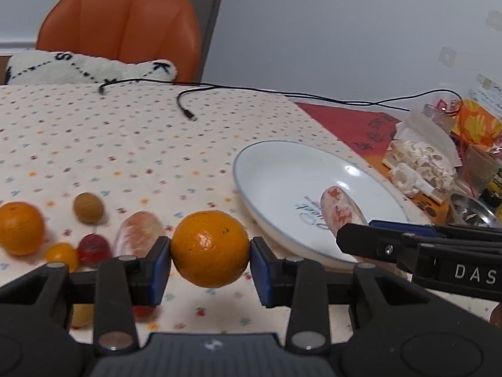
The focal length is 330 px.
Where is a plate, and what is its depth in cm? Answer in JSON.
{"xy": [278, 176], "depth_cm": 38.2}
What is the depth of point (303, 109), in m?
0.70
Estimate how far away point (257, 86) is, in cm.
154.4
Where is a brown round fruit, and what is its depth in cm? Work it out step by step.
Position in the image: (88, 207)
Opposite edges: (88, 192), (88, 225)
Size in the image = 225 - 192 = 33 px
Actual size ≈ 2.7 cm
Distance = focal length * actual size / size in the image = 330 * 2.7 / 33 = 27.0 cm
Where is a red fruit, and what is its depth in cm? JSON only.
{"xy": [93, 249], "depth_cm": 22.2}
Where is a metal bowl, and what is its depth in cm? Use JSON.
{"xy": [470, 210], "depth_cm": 40.9}
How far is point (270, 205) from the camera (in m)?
0.34
